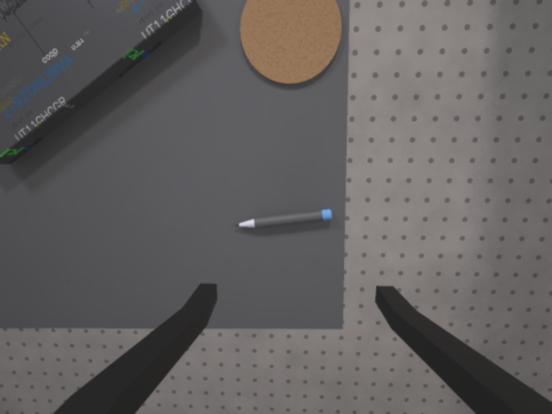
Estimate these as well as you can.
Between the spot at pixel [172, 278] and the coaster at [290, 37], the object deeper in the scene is the spot at pixel [172, 278].
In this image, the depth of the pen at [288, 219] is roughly 27.2 centimeters.
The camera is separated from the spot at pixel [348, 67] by 25.4 centimeters.
